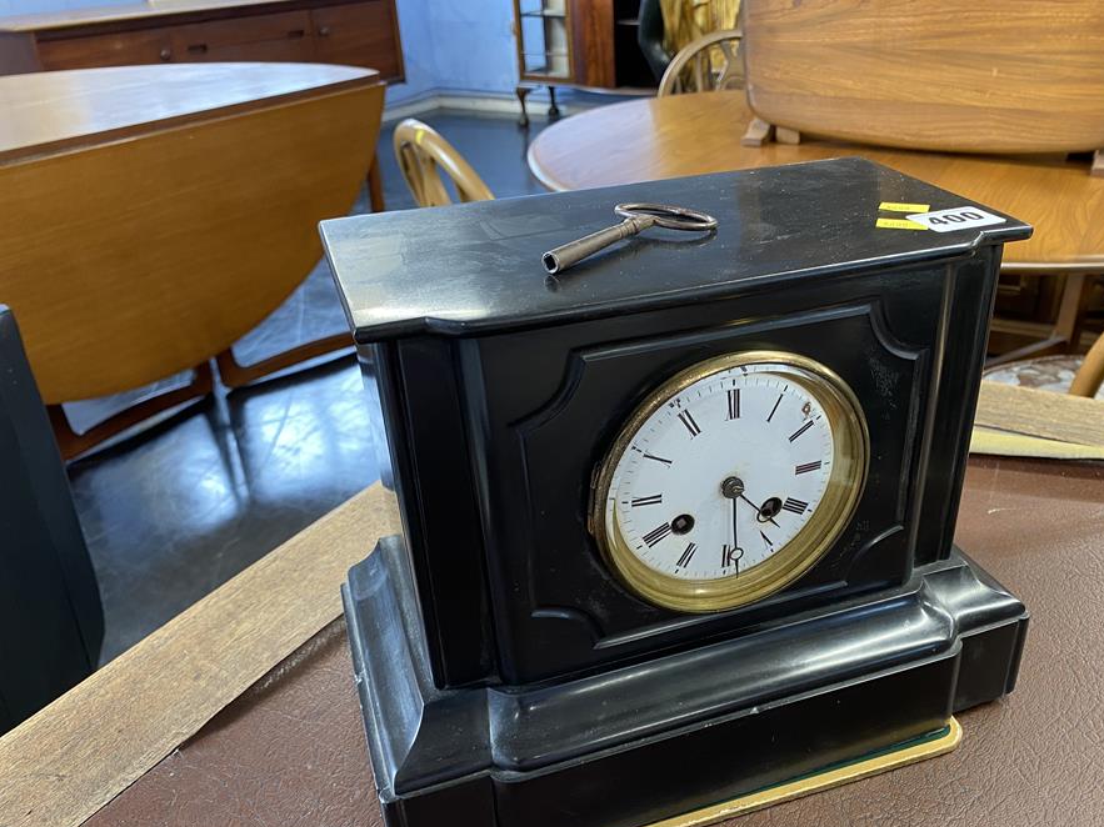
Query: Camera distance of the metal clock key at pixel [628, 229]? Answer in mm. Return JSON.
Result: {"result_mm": 522}
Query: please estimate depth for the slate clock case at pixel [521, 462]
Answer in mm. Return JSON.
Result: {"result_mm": 504}
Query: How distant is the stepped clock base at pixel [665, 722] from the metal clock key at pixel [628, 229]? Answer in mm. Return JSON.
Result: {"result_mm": 198}
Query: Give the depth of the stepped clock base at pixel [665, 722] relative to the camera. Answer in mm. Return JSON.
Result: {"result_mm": 554}
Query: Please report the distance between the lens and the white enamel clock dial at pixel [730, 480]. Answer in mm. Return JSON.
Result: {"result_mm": 540}
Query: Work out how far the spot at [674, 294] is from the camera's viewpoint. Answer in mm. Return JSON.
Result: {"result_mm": 486}
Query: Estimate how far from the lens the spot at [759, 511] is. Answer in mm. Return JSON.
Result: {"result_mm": 551}
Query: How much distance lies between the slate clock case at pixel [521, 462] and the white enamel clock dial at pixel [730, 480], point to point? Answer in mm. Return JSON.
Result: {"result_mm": 87}
